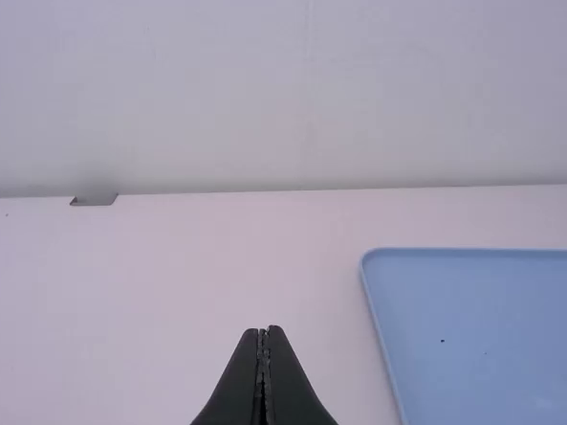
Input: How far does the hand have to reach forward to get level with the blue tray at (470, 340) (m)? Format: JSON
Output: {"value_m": 0.173}
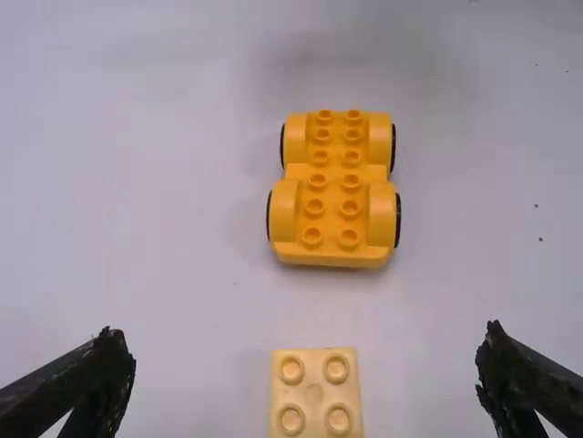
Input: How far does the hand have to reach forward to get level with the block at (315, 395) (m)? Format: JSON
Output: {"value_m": 0.013}
